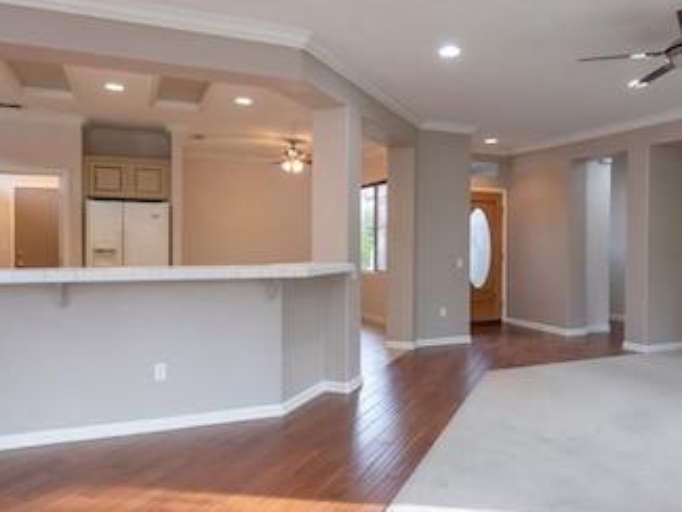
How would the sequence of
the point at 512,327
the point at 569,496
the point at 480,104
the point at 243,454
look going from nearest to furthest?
1. the point at 569,496
2. the point at 243,454
3. the point at 480,104
4. the point at 512,327

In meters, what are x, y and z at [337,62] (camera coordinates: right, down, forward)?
(-0.02, -1.51, 4.25)

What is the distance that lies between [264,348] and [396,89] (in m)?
2.71

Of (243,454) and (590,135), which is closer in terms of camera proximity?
(243,454)

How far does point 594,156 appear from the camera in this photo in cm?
689

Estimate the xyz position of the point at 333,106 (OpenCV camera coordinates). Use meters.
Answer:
(-0.05, -1.23, 4.51)

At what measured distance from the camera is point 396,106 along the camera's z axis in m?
5.67

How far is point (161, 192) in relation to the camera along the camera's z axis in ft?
22.9

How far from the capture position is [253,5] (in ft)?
10.7

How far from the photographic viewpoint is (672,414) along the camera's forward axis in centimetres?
402

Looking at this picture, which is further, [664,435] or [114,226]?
[114,226]

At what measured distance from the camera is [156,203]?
22.8 ft

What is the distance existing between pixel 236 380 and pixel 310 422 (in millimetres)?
600

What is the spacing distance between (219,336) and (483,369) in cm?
284

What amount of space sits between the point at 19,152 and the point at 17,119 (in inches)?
14.3

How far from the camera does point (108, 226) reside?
6.70 m

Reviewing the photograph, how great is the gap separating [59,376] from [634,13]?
13.8 feet

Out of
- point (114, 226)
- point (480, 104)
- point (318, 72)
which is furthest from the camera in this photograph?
point (114, 226)

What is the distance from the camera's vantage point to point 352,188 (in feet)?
15.0

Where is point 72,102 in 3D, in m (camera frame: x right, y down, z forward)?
(-2.75, -1.59, 5.76)

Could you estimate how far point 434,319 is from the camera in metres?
6.72

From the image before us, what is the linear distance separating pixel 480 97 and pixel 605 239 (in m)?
3.83
